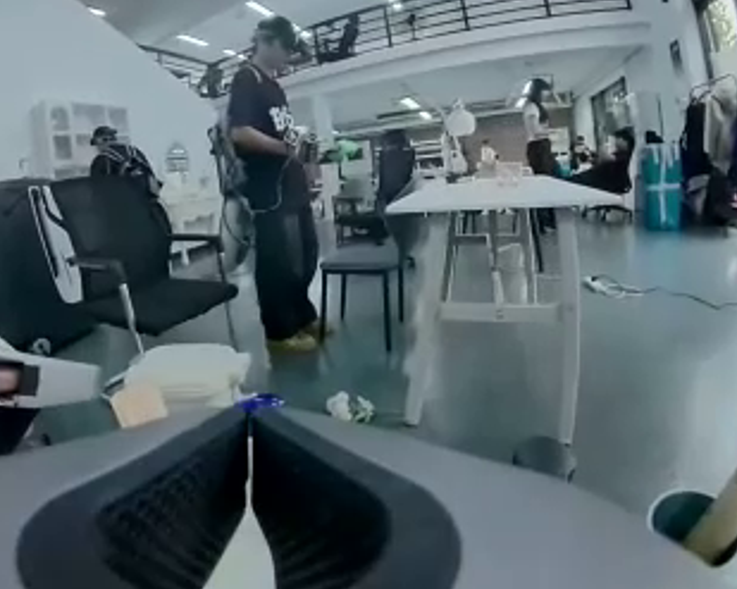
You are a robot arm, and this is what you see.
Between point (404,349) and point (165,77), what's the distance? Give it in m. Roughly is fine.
4.2 m
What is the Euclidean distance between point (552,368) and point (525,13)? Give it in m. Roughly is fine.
5.3 m
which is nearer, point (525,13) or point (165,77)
point (165,77)
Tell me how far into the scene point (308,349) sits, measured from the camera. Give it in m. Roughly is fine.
1.8 m
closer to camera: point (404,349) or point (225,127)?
point (225,127)
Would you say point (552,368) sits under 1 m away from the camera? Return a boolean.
false
